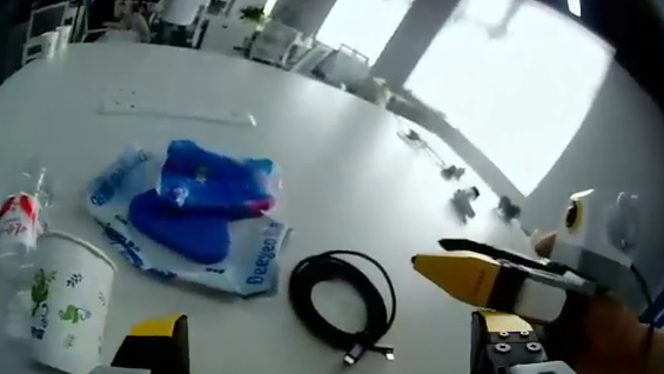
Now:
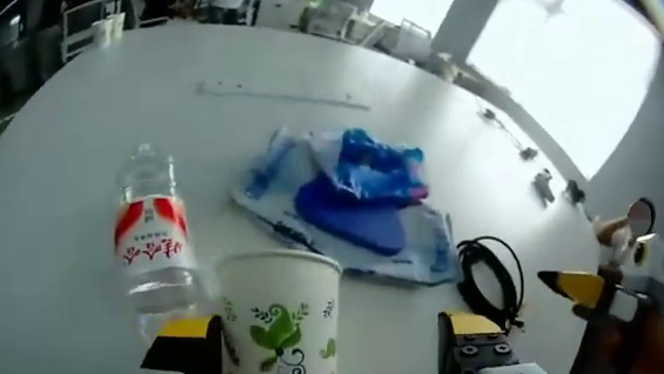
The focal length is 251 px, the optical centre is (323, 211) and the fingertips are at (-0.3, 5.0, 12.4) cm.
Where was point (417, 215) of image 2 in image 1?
[254, 227]
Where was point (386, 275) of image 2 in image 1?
[189, 281]
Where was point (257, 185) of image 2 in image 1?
[102, 192]
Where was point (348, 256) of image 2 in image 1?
[158, 259]
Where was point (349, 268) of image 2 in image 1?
[152, 269]
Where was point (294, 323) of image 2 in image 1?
[46, 283]
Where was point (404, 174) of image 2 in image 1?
[250, 186]
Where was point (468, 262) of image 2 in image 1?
[312, 278]
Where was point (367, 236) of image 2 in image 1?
[183, 243]
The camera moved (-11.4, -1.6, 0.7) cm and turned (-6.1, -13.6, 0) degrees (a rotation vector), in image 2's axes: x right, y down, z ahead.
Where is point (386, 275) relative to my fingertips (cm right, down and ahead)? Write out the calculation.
Match in image 1: (189, 281)
Lens distortion: too large to triangulate
Depth ≈ 19.4 cm
Right of the camera ≈ 5.1 cm
Down from the camera ≈ 5.2 cm
From the fingertips = (right, down, depth) - fingertips = (5.1, 5.2, 19.4) - (-0.3, 5.0, 12.4) = (5.4, 0.2, 7.0) cm
Is that point where the fingertips would close? no
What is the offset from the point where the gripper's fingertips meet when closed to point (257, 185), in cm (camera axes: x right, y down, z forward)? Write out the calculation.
Match in image 1: (102, 192)
Lens distortion: too large to triangulate
Depth ≈ 20.8 cm
Right of the camera ≈ -5.6 cm
Down from the camera ≈ -2.3 cm
From the fingertips = (right, down, depth) - fingertips = (-5.6, -2.3, 20.8) - (-0.3, 5.0, 12.4) = (-5.3, -7.3, 8.4) cm
Is that point where the fingertips would close? no
